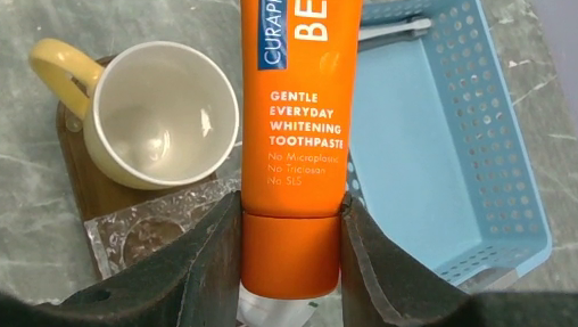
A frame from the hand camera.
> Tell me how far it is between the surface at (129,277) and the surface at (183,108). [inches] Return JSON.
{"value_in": 10.0}
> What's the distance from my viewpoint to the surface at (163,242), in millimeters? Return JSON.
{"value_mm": 288}
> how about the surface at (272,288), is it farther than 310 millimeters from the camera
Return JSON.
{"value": false}
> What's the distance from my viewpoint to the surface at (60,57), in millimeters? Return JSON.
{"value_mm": 261}
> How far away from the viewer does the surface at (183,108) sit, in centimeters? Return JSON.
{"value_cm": 33.1}
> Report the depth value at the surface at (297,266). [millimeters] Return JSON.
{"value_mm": 139}
